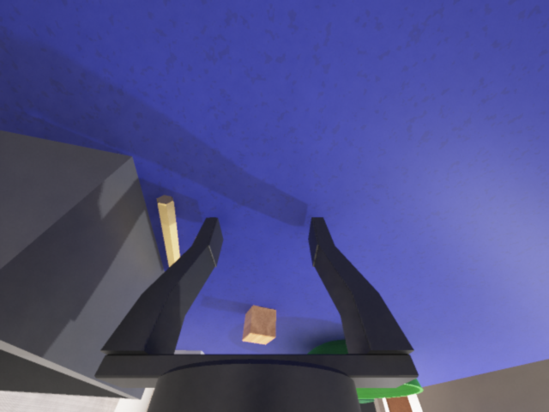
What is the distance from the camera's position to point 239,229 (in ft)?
0.43

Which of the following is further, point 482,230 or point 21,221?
point 482,230

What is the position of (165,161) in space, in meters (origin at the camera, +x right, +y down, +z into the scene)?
(-0.053, -0.022, 0.099)

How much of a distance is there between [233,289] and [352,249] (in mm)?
114

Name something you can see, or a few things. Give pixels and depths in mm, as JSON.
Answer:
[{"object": "bin", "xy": [68, 263], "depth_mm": 72}, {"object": "block", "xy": [260, 325], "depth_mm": 196}]

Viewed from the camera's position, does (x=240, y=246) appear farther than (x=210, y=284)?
No

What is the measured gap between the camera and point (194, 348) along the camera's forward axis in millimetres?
331

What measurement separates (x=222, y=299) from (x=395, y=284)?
0.525 feet

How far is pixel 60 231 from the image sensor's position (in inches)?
2.63

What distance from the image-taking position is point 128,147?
9.4 centimetres

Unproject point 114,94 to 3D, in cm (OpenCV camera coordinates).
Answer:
(-6.3, -4.4, 7.9)

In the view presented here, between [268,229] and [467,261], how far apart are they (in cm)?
14.8

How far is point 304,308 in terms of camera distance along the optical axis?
8.27 inches

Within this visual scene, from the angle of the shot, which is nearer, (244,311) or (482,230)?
(482,230)

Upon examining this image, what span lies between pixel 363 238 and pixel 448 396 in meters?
0.90

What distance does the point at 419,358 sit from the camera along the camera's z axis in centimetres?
32.7

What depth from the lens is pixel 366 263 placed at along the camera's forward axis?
0.496 ft

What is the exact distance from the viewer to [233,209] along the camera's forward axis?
0.12m
